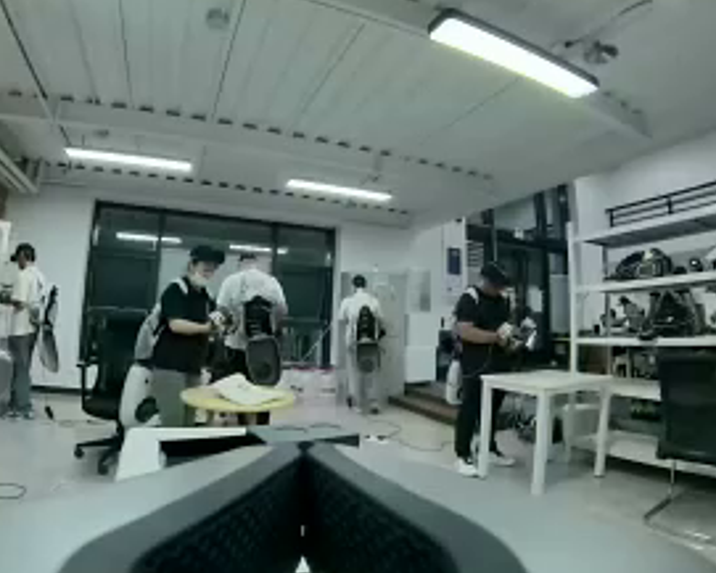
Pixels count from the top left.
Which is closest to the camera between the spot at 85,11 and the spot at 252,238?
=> The spot at 85,11
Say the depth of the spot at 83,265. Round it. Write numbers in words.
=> Four hundred thirty-seven centimetres
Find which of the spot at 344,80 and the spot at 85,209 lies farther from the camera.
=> The spot at 85,209
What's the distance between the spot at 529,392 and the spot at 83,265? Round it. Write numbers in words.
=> Five hundred four centimetres
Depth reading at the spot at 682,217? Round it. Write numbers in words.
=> Two hundred fifty-four centimetres
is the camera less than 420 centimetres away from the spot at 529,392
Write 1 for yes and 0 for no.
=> 1
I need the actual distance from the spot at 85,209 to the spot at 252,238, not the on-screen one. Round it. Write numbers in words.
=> Two hundred thirty-two centimetres
